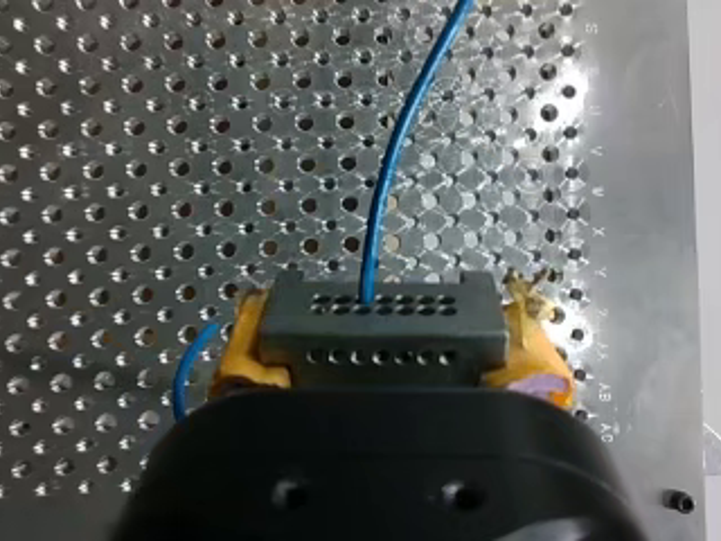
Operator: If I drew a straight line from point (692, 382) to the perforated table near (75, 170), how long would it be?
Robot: about 32.7 centimeters
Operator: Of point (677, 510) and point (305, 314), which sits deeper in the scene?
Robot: point (677, 510)
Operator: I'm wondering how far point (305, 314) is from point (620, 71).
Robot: about 28.5 centimeters
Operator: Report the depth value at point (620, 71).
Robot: about 34.4 centimeters
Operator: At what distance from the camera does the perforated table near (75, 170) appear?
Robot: about 33.8 centimeters
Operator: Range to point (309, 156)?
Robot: about 34.1 centimeters
